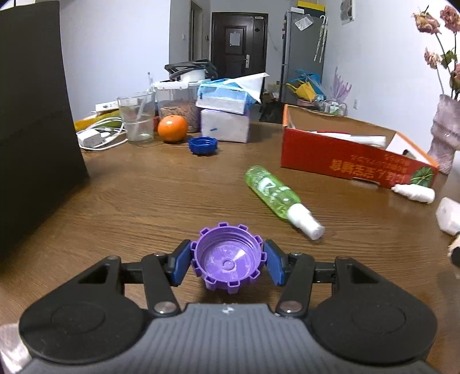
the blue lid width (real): 51 millimeters
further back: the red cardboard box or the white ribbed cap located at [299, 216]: The red cardboard box
